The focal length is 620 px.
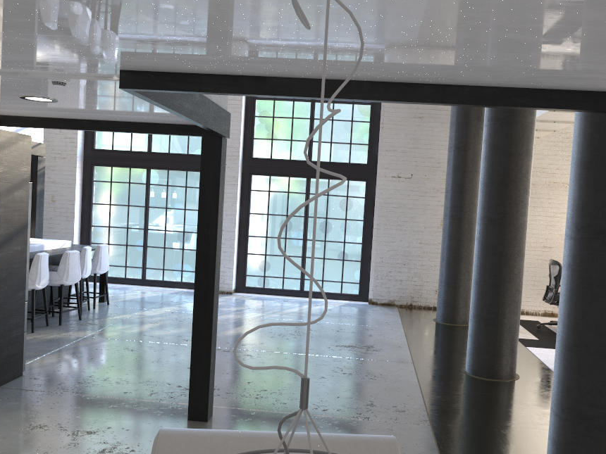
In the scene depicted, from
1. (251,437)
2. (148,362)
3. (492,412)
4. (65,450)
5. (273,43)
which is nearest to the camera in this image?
(273,43)

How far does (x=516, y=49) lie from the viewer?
2.08 metres

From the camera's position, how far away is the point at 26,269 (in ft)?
18.8

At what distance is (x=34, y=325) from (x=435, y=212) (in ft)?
21.9

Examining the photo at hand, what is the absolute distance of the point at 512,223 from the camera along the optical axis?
6428 millimetres

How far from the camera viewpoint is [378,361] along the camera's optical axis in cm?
701

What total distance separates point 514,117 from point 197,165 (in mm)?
6663

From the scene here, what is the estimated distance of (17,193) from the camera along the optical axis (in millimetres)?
5514

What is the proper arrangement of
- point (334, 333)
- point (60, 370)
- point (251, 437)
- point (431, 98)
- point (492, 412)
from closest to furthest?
point (251, 437) < point (431, 98) < point (492, 412) < point (60, 370) < point (334, 333)

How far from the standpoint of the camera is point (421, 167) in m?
10.9

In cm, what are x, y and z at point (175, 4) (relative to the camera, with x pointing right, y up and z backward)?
(-37, 65, -184)

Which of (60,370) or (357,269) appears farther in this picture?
(357,269)

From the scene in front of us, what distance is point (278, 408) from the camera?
5216 mm

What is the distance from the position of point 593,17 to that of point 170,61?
1636 mm

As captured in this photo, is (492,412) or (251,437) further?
(492,412)

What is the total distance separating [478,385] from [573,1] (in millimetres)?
5257

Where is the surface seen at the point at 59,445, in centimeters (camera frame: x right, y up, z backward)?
(-164, -148, -422)

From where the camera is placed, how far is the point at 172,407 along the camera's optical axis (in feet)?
16.8

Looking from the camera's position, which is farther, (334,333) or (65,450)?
(334,333)

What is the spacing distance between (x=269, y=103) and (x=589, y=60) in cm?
964

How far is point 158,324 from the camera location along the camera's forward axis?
8.33m

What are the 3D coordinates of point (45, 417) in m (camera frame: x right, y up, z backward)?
(-1.94, -1.44, -4.73)

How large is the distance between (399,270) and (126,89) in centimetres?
866
